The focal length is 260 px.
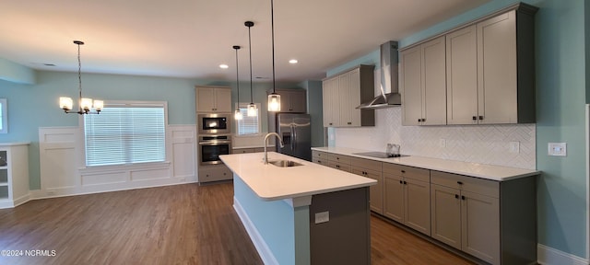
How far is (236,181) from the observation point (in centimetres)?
423

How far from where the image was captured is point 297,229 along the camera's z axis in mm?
1914

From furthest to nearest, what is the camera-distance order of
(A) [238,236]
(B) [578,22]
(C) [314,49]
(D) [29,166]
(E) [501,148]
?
1. (D) [29,166]
2. (C) [314,49]
3. (A) [238,236]
4. (E) [501,148]
5. (B) [578,22]

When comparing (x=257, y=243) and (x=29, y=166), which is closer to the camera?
(x=257, y=243)

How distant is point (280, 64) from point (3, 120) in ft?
17.4

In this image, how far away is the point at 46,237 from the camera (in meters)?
3.28

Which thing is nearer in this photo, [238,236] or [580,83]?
[580,83]

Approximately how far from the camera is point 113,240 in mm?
3189

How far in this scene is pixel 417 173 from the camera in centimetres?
293

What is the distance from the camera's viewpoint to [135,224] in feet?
12.1

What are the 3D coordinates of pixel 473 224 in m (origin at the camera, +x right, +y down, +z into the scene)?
(1.65, 0.86, 2.41)

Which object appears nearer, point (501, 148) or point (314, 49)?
point (501, 148)

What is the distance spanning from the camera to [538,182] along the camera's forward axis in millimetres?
2408

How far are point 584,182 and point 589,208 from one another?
21cm

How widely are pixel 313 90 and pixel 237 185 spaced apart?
3.78 meters

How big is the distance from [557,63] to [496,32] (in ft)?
1.79

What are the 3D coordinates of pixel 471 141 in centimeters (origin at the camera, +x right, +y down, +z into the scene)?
(199, 10, 295)

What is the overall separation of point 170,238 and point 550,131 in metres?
4.13

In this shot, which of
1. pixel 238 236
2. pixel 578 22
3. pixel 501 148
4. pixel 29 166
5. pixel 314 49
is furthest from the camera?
pixel 29 166

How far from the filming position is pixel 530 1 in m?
2.43

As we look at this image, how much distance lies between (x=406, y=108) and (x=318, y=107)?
3.70 m

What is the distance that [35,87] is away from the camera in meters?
5.11

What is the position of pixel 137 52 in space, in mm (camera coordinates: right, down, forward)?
(-2443, -1239, 4059)
